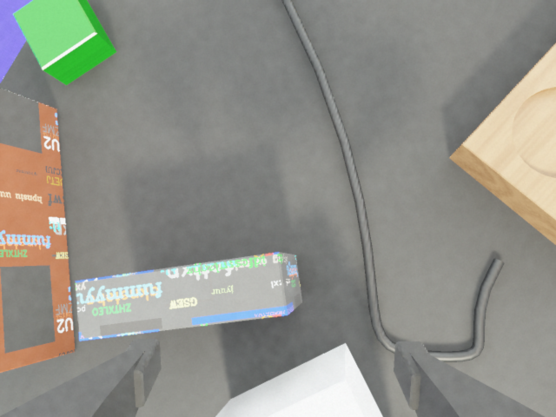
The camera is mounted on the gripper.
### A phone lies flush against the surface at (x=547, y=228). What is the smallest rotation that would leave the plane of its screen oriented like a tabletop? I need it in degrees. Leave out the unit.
90

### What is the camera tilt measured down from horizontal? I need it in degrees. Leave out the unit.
79

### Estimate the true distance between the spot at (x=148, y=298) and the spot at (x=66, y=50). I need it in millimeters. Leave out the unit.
149

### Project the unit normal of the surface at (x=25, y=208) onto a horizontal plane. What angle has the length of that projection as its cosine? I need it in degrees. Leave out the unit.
10

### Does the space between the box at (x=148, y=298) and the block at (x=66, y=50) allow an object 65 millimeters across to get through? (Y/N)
Y.

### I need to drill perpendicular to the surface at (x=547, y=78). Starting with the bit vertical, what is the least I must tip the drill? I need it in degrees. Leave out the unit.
0

